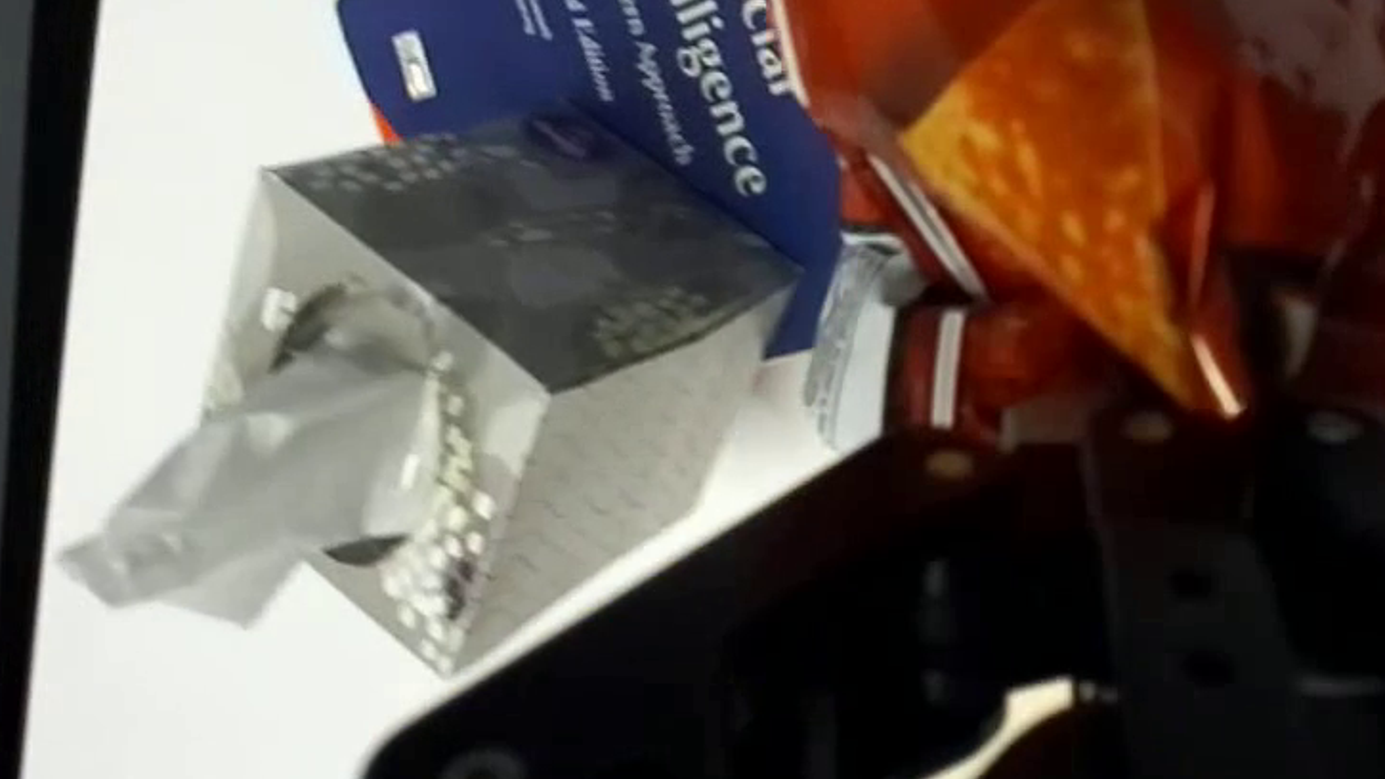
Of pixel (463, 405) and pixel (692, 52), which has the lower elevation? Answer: pixel (692, 52)
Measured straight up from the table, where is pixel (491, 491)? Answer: 17.6cm
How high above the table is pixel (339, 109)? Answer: 0.0cm
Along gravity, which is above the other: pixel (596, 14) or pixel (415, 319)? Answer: pixel (415, 319)
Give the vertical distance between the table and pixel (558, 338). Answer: 15.6cm
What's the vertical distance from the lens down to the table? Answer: 43.6cm
